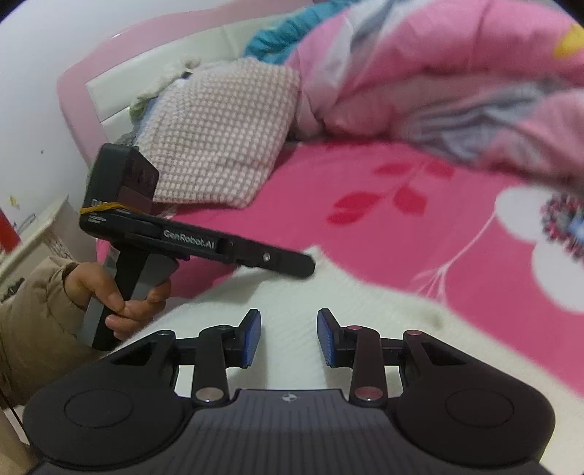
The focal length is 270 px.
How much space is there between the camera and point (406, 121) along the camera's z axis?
0.380 meters

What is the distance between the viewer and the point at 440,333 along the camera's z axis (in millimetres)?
157

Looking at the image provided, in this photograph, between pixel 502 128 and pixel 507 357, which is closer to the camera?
pixel 507 357

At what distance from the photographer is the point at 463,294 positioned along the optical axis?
0.635 feet

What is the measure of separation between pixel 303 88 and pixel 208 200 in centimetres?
25.0

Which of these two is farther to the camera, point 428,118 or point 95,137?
point 95,137

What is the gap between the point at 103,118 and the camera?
79.5 cm

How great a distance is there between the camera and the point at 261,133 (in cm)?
41.8

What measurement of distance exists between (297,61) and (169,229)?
426mm

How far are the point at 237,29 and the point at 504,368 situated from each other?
4.625ft

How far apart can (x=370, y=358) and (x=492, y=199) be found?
309mm

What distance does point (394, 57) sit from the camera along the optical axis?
0.298 metres

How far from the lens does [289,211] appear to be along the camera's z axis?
0.348 m

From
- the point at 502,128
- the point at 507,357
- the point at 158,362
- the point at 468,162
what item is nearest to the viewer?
the point at 158,362

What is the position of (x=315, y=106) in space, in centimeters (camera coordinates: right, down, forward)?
(4.5, -25.1, 42.7)

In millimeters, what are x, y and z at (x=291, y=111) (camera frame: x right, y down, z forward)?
(3, -245, 435)

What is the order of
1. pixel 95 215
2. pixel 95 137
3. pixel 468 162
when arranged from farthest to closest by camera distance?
pixel 95 137, pixel 468 162, pixel 95 215

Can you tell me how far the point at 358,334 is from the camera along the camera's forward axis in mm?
94

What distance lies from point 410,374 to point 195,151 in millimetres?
439

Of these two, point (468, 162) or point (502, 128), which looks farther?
point (468, 162)

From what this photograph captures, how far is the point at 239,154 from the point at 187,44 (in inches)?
36.26

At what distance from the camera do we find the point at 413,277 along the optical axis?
0.222 m

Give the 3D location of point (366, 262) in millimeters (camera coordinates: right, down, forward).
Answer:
(73, 10, 252)
